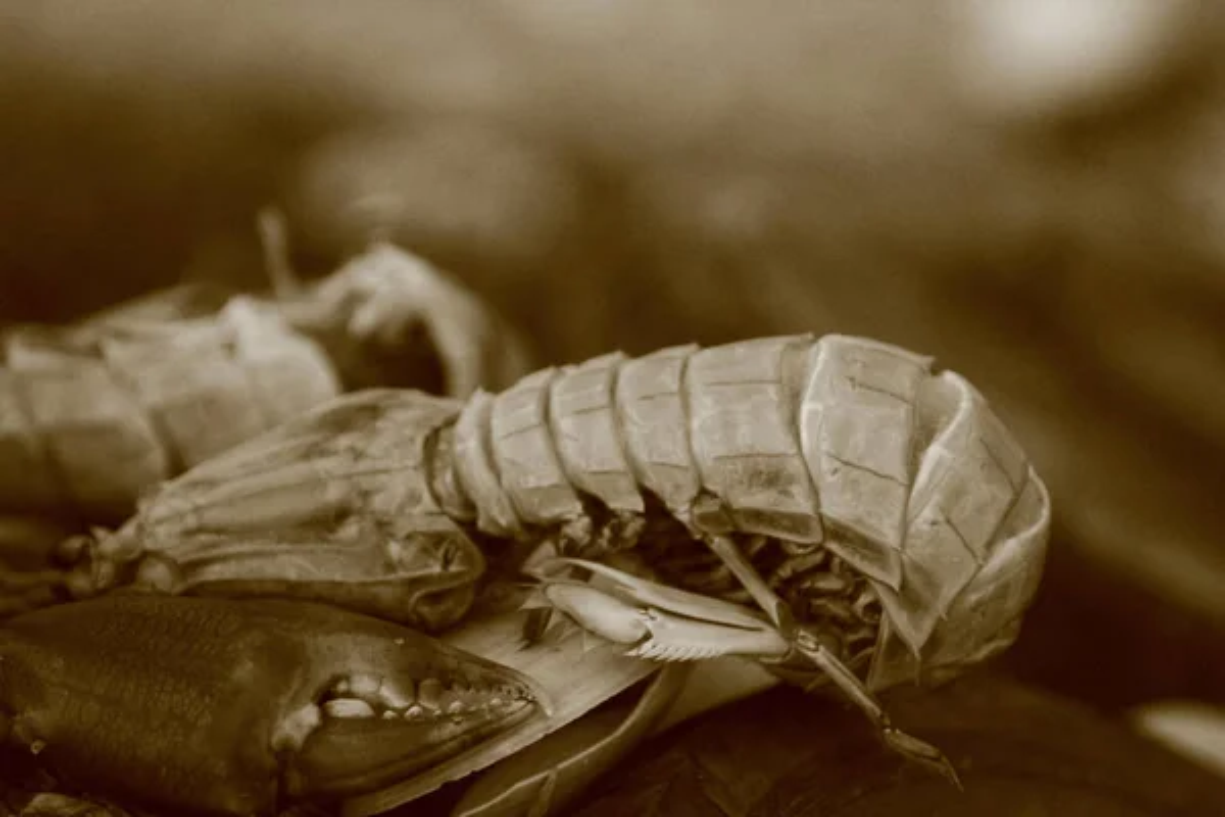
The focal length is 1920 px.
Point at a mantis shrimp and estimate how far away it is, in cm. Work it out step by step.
Location: (642, 515)
Endpoints: (78, 540), (1042, 515)
Size in the image = sqrt((1042 - 78)**2 + (540 - 515)**2) = 964 px
Physical size ~ 11.5 cm
Distance from the camera = focal length * physical size / size in the image = 1920 * 11.5 / 964 = 22.9 cm
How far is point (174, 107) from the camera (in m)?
0.282
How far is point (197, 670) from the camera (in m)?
0.216
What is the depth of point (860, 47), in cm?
27.3
